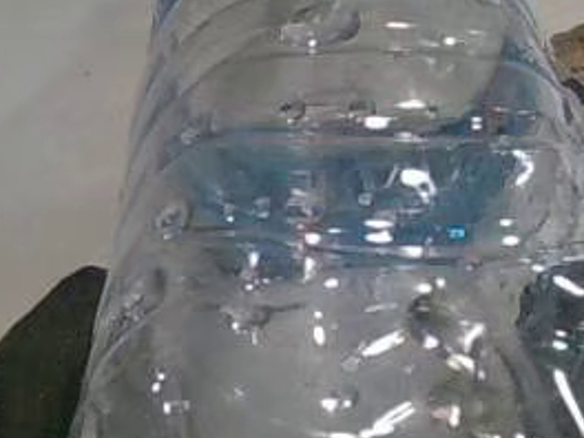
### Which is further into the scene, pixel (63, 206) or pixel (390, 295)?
Pixel (63, 206)

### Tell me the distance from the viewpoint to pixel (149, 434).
65 millimeters

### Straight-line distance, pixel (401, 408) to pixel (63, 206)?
121 millimeters

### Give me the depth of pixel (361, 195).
78 millimeters

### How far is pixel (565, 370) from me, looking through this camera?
67 millimeters

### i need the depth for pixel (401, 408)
64 millimeters

